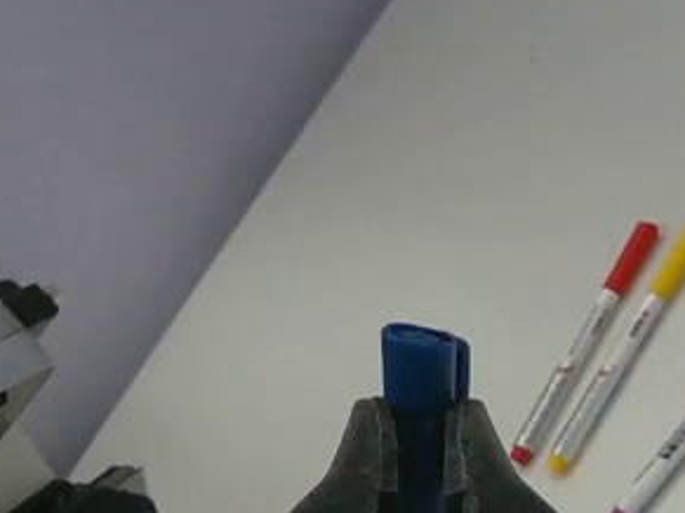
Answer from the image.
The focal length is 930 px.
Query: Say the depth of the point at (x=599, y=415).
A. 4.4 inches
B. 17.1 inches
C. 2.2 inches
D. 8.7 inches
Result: B
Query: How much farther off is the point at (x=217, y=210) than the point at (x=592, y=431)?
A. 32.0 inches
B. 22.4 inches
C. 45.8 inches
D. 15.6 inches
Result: D
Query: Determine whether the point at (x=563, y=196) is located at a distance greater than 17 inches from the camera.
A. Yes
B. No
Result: A
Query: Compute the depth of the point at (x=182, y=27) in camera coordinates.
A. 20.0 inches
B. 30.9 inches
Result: B
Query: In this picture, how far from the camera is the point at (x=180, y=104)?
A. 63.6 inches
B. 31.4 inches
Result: B
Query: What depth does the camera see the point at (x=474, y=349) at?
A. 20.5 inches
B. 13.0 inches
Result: A
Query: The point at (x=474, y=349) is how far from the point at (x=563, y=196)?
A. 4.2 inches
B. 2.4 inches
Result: A
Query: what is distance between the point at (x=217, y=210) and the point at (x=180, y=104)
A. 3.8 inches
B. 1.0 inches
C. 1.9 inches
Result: A
